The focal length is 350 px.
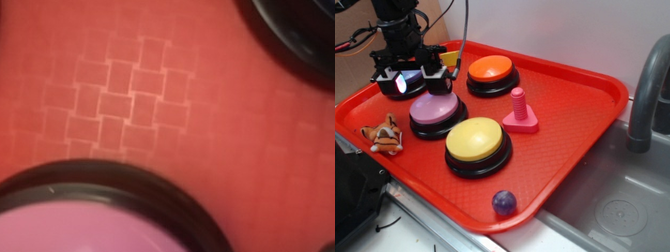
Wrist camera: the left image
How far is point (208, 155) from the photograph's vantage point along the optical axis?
10.6 cm

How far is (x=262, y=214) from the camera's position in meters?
0.104

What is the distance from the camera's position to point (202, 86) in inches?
4.24

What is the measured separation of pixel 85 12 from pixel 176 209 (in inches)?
2.57

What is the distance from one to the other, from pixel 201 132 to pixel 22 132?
0.174 ft

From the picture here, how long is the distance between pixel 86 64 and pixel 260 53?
0.053m

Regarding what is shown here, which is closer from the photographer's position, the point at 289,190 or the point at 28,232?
the point at 28,232

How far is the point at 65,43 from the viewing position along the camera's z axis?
10.8 cm

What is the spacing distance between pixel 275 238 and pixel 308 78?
0.050m

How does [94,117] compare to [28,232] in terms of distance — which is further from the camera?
[94,117]

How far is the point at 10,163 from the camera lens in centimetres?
10.4

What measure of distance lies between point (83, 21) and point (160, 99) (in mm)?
33

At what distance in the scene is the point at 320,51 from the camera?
96mm

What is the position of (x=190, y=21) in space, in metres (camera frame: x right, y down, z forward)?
(0.007, -0.032, 0.110)

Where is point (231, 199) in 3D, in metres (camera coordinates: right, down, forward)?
(0.019, 0.022, 0.104)

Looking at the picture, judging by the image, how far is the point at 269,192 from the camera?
10.5 centimetres

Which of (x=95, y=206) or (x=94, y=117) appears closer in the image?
(x=95, y=206)

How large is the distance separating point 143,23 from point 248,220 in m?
0.067

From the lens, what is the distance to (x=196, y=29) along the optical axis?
11.0 centimetres

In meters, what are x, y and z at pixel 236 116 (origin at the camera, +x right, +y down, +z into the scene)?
(0.021, -0.003, 0.107)

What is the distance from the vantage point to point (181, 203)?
88 millimetres
